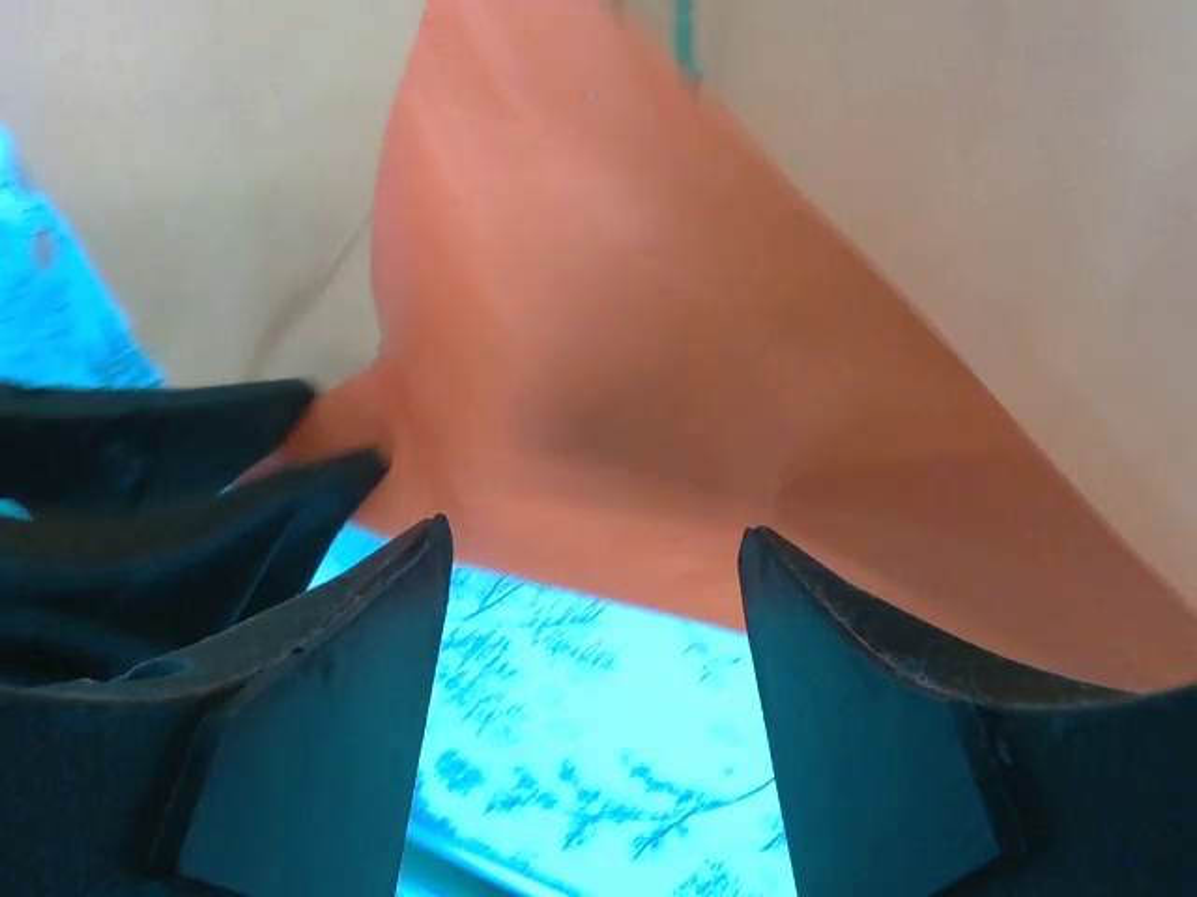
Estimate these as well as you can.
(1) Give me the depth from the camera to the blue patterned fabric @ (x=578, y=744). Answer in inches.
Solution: 9.3
